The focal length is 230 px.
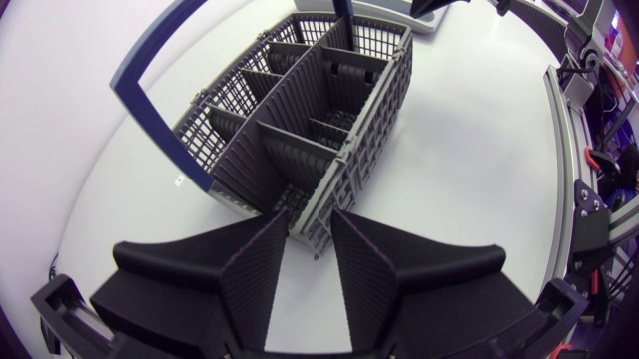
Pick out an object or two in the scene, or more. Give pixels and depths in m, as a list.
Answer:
- basket [299,110]: 0.207 m

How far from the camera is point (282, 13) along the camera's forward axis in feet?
1.65

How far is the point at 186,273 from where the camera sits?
36 mm

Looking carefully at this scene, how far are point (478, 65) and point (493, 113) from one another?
0.378ft

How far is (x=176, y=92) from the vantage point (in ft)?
1.40

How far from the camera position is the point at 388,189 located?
23.0cm

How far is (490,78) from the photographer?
0.892ft

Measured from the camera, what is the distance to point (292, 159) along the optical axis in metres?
0.17

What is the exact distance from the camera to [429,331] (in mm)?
28

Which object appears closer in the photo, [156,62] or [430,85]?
[430,85]

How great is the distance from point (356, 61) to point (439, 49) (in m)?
0.26

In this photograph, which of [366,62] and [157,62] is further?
[157,62]

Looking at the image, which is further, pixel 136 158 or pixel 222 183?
pixel 136 158

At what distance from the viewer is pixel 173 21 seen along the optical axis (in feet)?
0.24

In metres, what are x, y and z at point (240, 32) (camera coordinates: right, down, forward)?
(-0.181, -0.337, 0.496)

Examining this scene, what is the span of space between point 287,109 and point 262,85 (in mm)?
45

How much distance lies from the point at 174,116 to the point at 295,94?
12.50 inches

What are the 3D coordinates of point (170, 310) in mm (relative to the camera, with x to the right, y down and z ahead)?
(-27, 29, 31)
